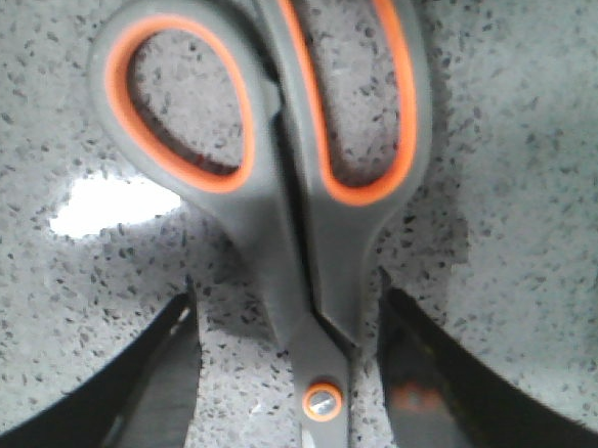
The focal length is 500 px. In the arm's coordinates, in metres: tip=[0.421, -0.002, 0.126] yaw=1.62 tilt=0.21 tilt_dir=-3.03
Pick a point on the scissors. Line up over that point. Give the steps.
Scissors: pixel (302, 230)
Going straight down, the gripper lands at: (292, 314)
Offset right in the picture ≈ 0.003 m
Offset up in the picture ≈ 0.022 m
Picture right, in the arm's axes = (cos(yaw), sin(yaw)) = (cos(1.62), sin(1.62)) = (-0.049, 0.999)
Picture up, in the arm's axes = (-sin(yaw), cos(yaw)) = (-0.999, -0.049)
Move = offset right × picture right + offset up × picture up = 0.003 × (-0.049, 0.999) + 0.022 × (-0.999, -0.049) = (-0.022, 0.002) m
New position = tip + move = (0.421, -0.002) + (-0.022, 0.002) = (0.399, 0.000) m
Length of the move = √((-0.022)² + 0.002²) = 0.022 m
Lined up before the move (within 0.02 m)? 0.022 ≥ 0.02, so no
